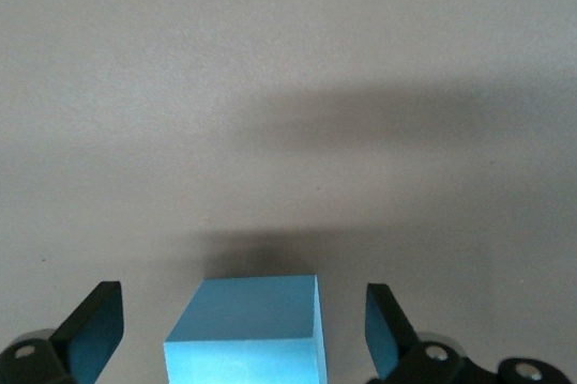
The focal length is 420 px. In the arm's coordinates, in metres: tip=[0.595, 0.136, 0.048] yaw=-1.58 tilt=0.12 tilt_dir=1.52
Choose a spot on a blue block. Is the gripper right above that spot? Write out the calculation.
Blue block: pixel (243, 346)
Where the gripper would land: (262, 264)
Gap right in the image: about 0.003 m
Gap up in the image: about -0.007 m
Image right, in the arm's axes = (cos(yaw), sin(yaw)) = (cos(-1.58), sin(-1.58)) = (-0.009, -1.000)
Image up, in the arm's axes = (-sin(yaw), cos(yaw)) = (1.000, -0.009)
Move = gap right * image right + gap up * image up = 0.003 * (-0.009, -1.000) + (-0.007) * (1.000, -0.009) = (-0.007, -0.003) m
New position = tip + move = (0.595, 0.136) + (-0.007, -0.003) = (0.588, 0.133) m
Length of the move = sqrt((-0.007)^2 + (-0.003)^2) = 0.008 m
Lined up (within 0.02 m)? 0.008 < 0.02, so yes
